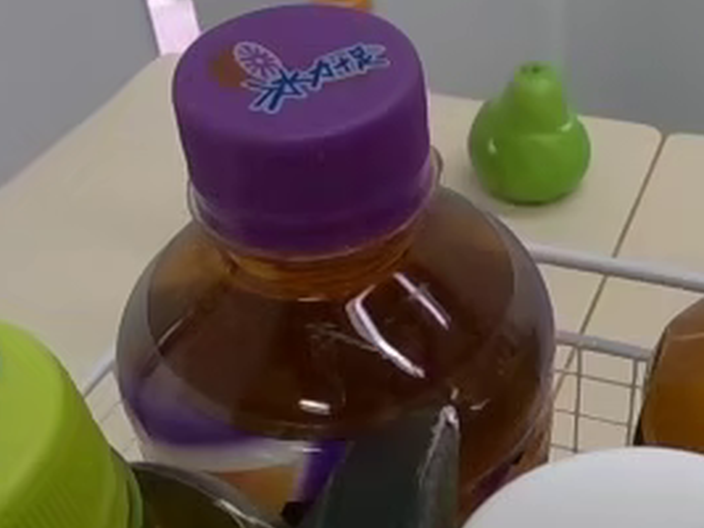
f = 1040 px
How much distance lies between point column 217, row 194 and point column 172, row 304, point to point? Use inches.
Around 1.0 in.
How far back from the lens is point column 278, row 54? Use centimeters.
13.3 cm, roughly.
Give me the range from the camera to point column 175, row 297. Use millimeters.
153 mm or so.
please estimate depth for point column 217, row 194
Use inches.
About 5.2 in from the camera.
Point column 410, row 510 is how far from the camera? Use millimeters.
75 mm or so.
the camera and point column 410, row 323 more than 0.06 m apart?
yes
